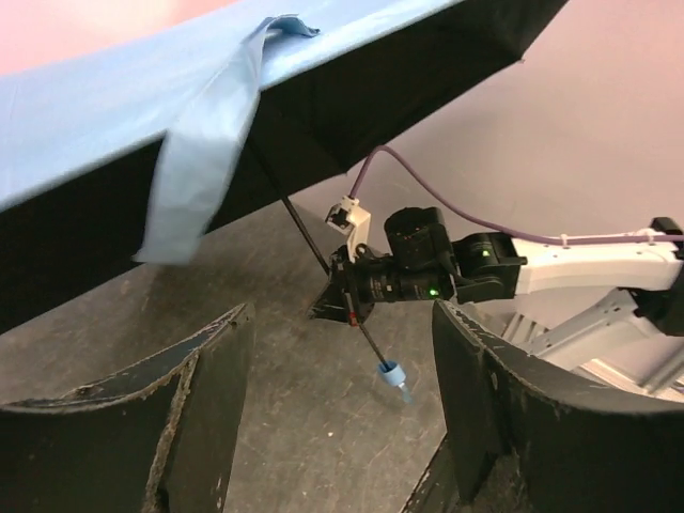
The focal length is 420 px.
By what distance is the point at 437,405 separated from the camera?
0.74m

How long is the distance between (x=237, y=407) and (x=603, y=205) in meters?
0.82

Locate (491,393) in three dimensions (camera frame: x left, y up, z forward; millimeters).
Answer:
(-30, -29, 88)

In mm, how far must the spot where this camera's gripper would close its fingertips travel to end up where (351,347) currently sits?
680

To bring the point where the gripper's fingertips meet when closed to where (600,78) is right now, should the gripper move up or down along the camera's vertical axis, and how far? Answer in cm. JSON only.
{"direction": "up", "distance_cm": 30.7}

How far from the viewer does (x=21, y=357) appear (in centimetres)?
67.7

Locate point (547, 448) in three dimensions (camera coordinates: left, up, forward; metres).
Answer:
(-0.031, -0.029, 0.064)

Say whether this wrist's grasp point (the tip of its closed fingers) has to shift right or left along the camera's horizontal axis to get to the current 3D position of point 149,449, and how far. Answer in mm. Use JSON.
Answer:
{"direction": "left", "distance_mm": 31}

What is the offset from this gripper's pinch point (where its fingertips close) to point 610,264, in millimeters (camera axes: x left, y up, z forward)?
(-300, 12, 323)

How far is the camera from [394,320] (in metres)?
0.89

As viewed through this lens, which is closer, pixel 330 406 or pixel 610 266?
pixel 610 266

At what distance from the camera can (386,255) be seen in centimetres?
54.9

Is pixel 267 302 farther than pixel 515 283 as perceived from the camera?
Yes

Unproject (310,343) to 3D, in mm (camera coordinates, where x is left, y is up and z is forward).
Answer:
(73, -164, 801)

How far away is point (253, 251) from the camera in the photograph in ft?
3.19

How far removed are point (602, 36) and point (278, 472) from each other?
2.694ft

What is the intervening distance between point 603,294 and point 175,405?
0.94 meters

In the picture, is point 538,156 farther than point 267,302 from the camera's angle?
No

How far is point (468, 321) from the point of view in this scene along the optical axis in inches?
4.85

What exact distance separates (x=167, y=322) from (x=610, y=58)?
873 millimetres

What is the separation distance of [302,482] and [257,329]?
29.4cm

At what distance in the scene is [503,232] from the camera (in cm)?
51.2

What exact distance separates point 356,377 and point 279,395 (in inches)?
5.63

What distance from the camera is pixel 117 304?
79.0cm

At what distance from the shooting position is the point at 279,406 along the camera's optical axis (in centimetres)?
69.3

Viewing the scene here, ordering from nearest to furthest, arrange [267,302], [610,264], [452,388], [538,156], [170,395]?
[170,395]
[452,388]
[610,264]
[538,156]
[267,302]

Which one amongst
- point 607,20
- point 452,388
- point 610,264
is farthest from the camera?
point 607,20
